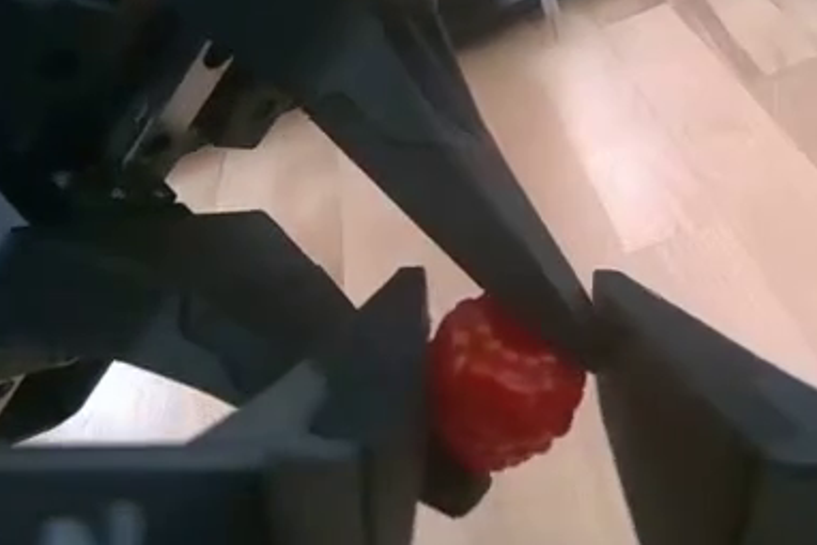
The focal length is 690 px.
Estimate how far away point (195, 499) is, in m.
0.03
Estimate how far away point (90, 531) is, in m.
0.03
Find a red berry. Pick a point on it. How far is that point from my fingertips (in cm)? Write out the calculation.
Where the fingertips would meet: at (524, 309), depth ≈ 10.9 cm
Red berry: at (503, 385), depth ≈ 9.4 cm
Ahead = object depth - fingertip depth = 9.4 - 10.9 = -1.5 cm
Right of the fingertips ≈ -0.4 cm
Down from the fingertips ≈ 0.8 cm
Total distance = √(ahead² + right² + down²) = √((-1.5)² + (-0.4)² + 0.8²) = 1.7 cm
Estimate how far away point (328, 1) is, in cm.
9.6
